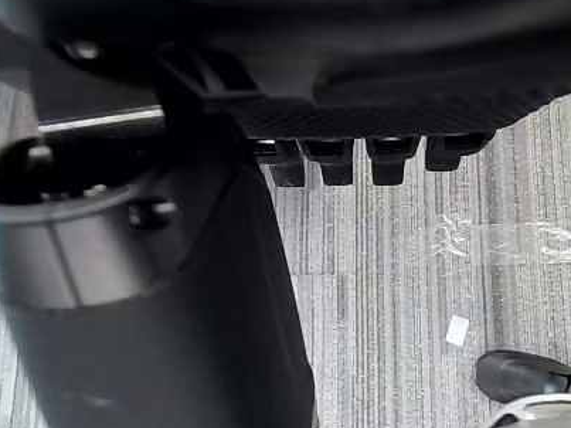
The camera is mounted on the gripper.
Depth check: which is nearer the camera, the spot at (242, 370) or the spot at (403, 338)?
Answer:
the spot at (242, 370)
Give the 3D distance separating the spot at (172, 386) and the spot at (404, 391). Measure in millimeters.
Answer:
584 mm
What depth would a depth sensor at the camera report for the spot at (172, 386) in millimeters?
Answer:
63 mm
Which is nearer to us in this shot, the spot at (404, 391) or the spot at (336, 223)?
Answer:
the spot at (404, 391)
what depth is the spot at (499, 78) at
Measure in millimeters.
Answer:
58 mm
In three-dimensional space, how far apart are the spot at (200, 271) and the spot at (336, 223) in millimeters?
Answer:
603 mm
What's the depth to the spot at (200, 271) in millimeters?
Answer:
63 mm
